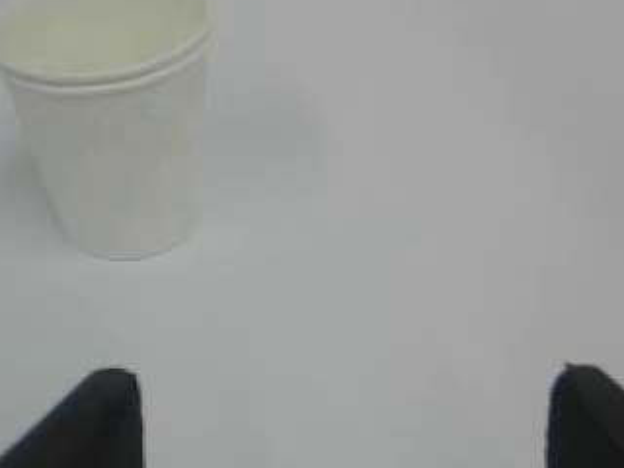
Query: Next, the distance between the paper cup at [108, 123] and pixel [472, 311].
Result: around 139 mm
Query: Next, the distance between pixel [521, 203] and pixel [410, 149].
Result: around 56 mm
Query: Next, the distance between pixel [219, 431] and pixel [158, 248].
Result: around 87 mm
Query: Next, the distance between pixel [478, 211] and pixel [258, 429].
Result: around 133 mm
